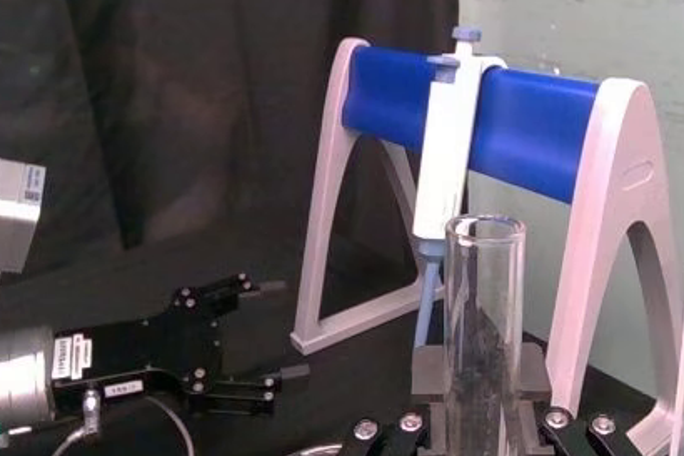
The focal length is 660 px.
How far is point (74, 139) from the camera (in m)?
0.747
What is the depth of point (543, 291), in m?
1.019
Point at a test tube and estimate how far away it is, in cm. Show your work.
Pixel: (486, 244)
Edges: (445, 357), (517, 359)
Size in the image = √((517 − 445)² + (359 − 357)²) = 72 px
True size ≈ 1.5 cm
Depth = focal length × true size / size in the image = 660 × 1.5 / 72 = 13.8 cm
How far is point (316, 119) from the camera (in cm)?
91.9
